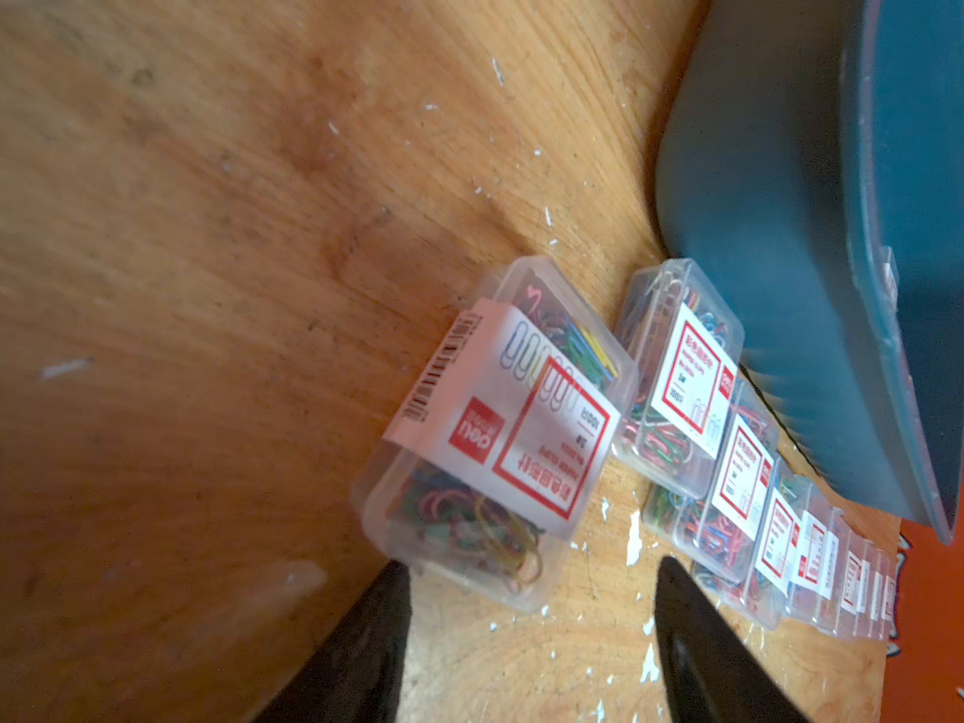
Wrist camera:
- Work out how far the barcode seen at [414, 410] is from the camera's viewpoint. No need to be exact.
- 3 inches
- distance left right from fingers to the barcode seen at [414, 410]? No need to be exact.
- left 1 inch
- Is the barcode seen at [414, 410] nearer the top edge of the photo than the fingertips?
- yes
